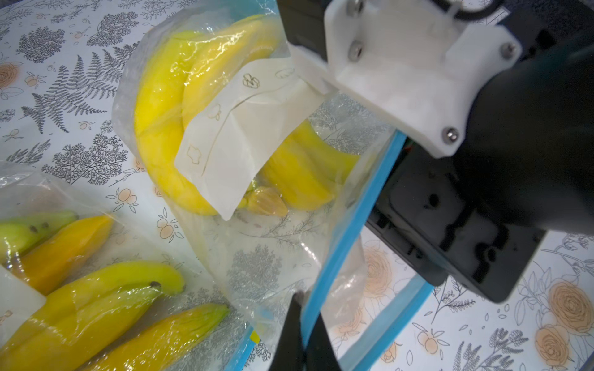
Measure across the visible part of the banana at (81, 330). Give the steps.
Actual size ≈ 2.9 cm
Endpoints: (71, 313), (95, 354)
Size in the image = √((95 − 71)² + (354 − 313)²) = 48 px
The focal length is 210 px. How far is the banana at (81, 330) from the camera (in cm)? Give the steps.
Distance = focal length × actual size ÷ size in the image = 210 × 2.9 ÷ 48 = 12.7 cm
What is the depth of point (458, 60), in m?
0.07
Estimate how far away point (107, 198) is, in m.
0.21
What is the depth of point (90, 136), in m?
0.23
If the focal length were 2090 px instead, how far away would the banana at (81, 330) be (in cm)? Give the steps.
Distance = focal length × actual size ÷ size in the image = 2090 × 2.9 ÷ 48 = 126.3 cm
